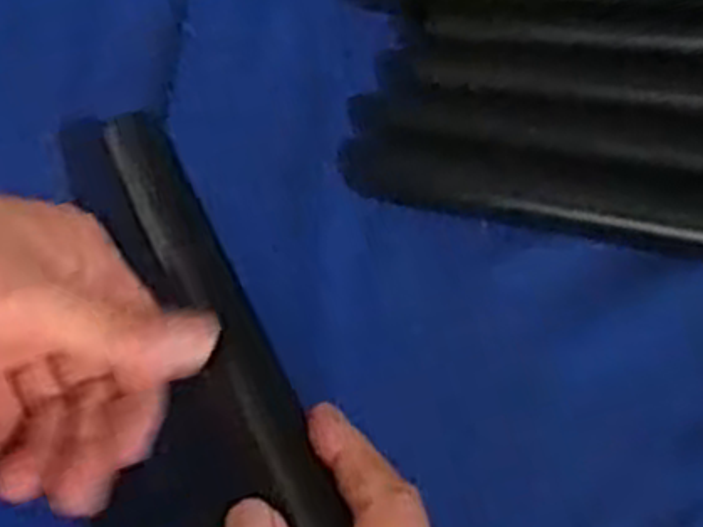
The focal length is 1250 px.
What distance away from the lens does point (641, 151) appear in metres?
0.500

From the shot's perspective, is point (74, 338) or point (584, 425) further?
point (584, 425)

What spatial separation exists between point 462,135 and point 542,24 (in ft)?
0.189

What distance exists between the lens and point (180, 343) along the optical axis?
398 mm

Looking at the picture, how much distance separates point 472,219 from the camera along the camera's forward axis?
500mm

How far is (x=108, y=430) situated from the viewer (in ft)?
1.361

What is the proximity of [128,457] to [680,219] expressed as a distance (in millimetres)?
231

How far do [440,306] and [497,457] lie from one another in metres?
0.065

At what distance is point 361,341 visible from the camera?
486 mm

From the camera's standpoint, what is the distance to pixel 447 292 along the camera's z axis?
0.491 metres

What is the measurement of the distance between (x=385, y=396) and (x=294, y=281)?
60 mm

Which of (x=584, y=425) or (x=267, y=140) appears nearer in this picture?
(x=584, y=425)

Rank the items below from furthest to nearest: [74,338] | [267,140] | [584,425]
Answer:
[267,140] > [584,425] > [74,338]

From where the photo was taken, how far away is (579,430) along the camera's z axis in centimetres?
46.2

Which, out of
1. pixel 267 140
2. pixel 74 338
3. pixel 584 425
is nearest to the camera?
pixel 74 338

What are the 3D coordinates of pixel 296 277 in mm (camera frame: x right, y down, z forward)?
(-22, 6, 497)

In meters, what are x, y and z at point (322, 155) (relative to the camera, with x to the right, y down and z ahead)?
(-0.011, -0.044, 0.517)

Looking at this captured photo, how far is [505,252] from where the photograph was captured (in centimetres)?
49.3

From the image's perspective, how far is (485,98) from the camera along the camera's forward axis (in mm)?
517

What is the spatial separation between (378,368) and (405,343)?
0.015 metres

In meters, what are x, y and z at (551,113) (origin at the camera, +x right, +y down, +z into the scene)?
(0.081, -0.060, 0.511)

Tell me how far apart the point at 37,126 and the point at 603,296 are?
23.8 centimetres
